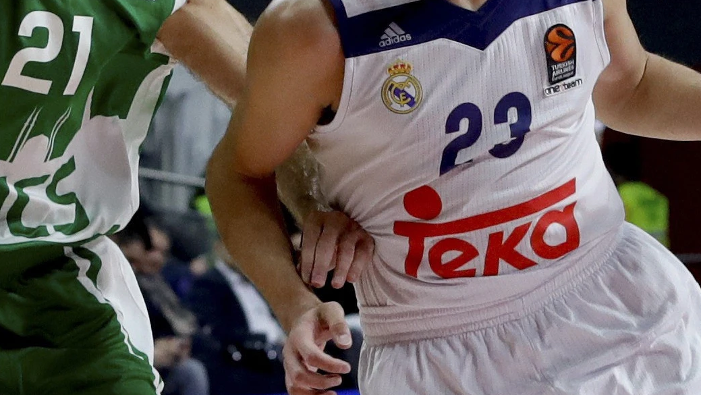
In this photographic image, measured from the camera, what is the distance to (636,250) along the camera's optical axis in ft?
21.1

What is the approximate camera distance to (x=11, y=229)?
619 cm

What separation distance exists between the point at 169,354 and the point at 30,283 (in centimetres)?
984

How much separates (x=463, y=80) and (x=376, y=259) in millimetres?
506

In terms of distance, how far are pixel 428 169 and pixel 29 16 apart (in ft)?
2.58

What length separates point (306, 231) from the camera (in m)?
6.11

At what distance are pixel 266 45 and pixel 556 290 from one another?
0.77 m

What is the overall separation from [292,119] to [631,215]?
17948mm

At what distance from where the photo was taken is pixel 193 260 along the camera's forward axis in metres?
20.2

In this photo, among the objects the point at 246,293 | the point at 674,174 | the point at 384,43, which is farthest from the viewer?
the point at 674,174

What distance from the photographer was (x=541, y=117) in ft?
20.1

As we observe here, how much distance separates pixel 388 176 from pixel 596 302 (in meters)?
0.48

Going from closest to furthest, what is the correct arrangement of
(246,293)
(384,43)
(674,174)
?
(384,43) → (246,293) → (674,174)

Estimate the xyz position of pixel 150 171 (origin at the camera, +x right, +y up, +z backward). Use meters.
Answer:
(-1.36, 0.17, -22.43)

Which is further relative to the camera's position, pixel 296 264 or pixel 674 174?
pixel 674 174

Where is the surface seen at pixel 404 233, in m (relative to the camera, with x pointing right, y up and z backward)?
(0.10, -0.07, -6.24)

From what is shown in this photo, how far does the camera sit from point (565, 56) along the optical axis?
6182mm

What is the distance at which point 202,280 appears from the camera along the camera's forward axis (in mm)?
17183

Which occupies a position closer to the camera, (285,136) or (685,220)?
(285,136)

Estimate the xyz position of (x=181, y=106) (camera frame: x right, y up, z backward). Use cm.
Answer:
(-116, 63, -2260)

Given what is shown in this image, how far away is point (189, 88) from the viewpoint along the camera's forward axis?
22.6 m

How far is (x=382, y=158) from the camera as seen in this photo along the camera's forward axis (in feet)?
20.1
